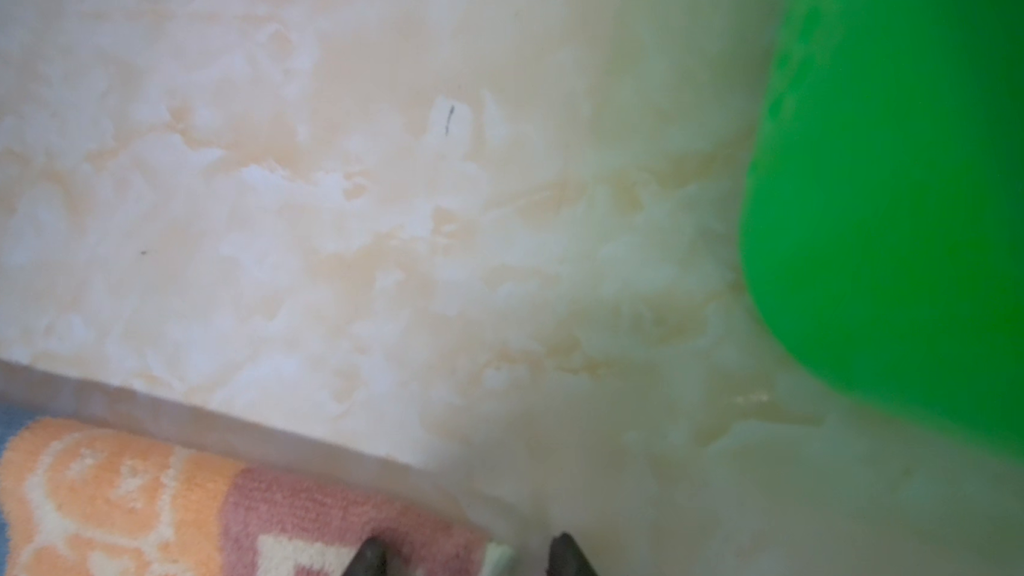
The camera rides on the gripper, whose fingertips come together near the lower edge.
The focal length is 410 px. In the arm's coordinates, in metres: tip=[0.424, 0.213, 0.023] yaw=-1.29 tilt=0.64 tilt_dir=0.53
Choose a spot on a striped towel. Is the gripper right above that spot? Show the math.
Striped towel: at (99, 558)
Spot straight below the gripper: (458, 559)
Offset right in the picture ≈ -0.092 m
Offset up in the picture ≈ -0.003 m
Picture right, in the arm's axes = (cos(yaw), sin(yaw)) = (cos(-1.29), sin(-1.29)) = (0.277, -0.961)
Picture up, in the arm's axes = (-sin(yaw), cos(yaw)) = (0.961, 0.277)
Move = offset right × picture right + offset up × picture up = -0.092 × (0.277, -0.961) + (-0.003) × (0.961, 0.277) = (-0.028, 0.088) m
Goal = tip + move = (0.424, 0.213) + (-0.028, 0.088) = (0.396, 0.301) m
Length of the move = √((-0.028)² + 0.088²) = 0.092 m
Lined up (within 0.02 m)? 0.092 ≥ 0.02, so no
